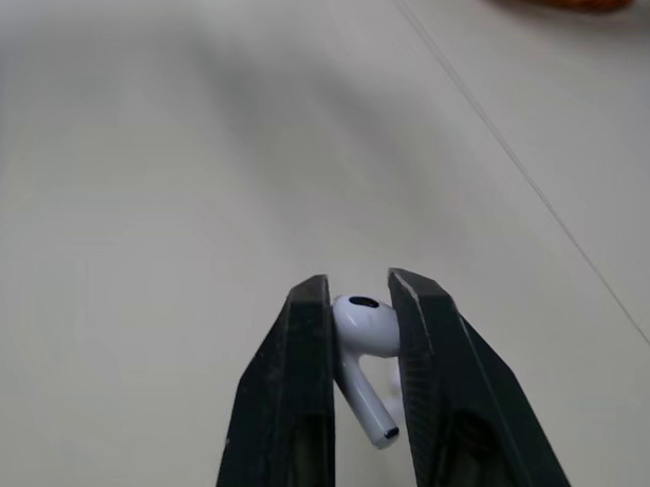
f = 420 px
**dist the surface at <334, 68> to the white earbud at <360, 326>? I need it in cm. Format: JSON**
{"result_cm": 29.1}

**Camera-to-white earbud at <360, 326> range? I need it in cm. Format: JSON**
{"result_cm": 8.4}

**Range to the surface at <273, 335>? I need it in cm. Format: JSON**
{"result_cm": 7.4}

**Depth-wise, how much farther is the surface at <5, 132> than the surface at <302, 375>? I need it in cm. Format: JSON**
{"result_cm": 19.0}

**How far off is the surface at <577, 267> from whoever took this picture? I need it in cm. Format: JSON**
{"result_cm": 25.4}

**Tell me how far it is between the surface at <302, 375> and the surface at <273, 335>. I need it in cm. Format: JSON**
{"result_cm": 1.2}

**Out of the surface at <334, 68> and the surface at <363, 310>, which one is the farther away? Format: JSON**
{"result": "surface at <334, 68>"}

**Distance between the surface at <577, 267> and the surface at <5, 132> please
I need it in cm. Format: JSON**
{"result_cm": 36.6}

